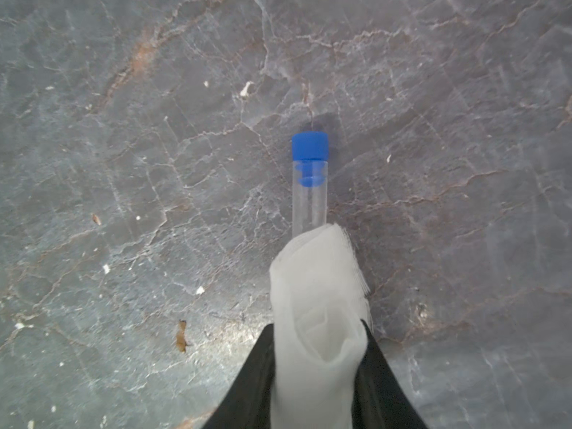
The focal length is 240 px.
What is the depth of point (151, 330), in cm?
13.0
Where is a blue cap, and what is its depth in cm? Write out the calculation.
Location: (309, 143)
Edges: (292, 146), (328, 146)
Apparent span = 328 - 292 = 36 px
Actual span ≈ 1.6 cm
Depth = focal length * actual span / apparent span = 240 * 1.6 / 36 = 10.7 cm
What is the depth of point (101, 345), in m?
0.134
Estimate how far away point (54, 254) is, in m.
0.134
